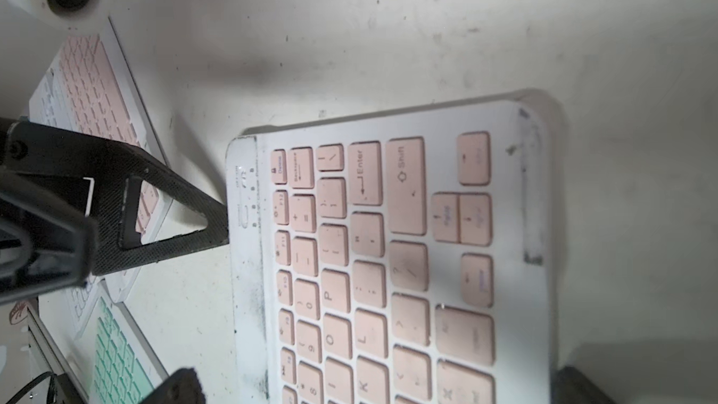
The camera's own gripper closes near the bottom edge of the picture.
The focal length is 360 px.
The left-right offset of the back pink keypad at <386, 362> with respect to the end effector is 3 mm right.
The back pink keypad at <386, 362> appears at a camera distance of 131 mm.
